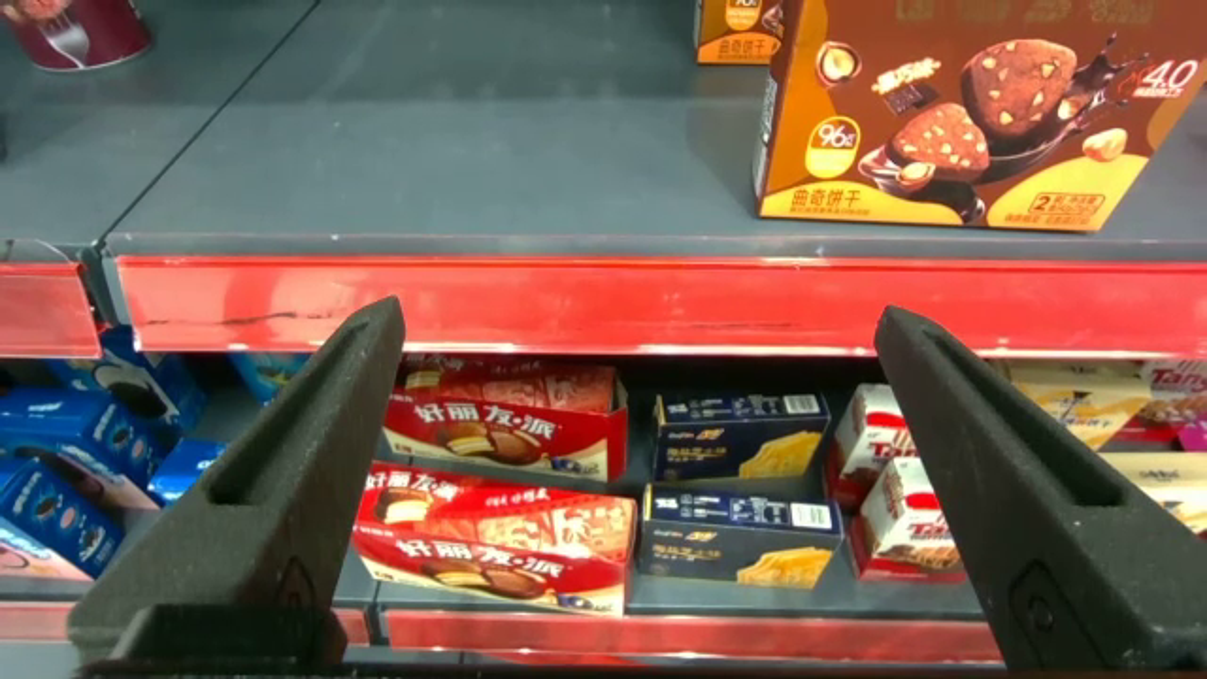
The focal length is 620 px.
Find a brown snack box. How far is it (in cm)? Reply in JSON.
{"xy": [949, 119], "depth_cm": 22.2}
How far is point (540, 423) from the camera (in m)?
0.591
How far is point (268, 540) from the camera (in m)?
0.070
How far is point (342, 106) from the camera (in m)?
0.340
